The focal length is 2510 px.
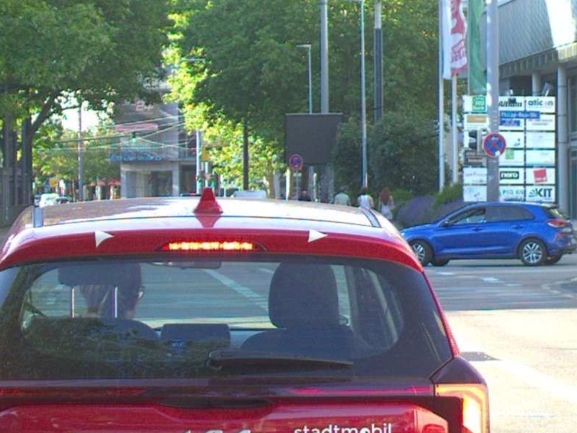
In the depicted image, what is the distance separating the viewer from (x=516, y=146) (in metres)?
61.4

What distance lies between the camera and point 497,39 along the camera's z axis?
75452 mm

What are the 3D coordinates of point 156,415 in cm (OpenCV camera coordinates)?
(-33, 50, 633)

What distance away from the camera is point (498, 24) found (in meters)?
75.5

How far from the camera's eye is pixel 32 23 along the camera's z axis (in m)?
65.9

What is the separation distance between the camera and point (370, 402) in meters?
6.40

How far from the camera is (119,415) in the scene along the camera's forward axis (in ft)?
20.7

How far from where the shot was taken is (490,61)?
75.9 metres

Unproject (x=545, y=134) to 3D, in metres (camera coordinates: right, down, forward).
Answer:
(7.18, -2.28, 70.01)

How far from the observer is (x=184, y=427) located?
632 cm

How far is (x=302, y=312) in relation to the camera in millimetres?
6510
